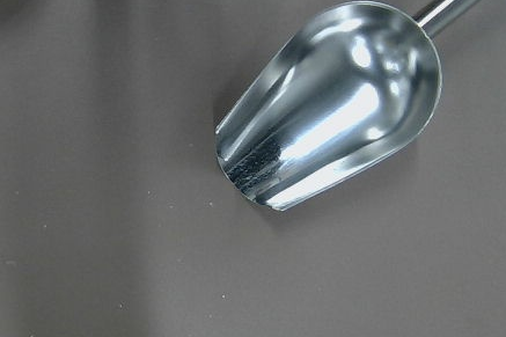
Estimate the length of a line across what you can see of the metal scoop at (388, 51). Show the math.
Actual size ≈ 8.1 cm
Opposite edges: (346, 4), (436, 104)
Size in pixels = √((436 − 346)² + (104 − 4)²) = 135 px
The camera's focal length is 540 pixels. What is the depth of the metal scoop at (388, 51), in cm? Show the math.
Distance from the camera = focal length × actual size / size in pixels = 540 × 8.1 / 135 = 32.4 cm
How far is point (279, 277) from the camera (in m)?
0.360
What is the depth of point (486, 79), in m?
0.362
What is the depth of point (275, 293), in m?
0.360
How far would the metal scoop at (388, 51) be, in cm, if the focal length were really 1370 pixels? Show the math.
Distance from the camera = focal length × actual size / size in pixels = 1370 × 8.1 / 135 = 82.2 cm
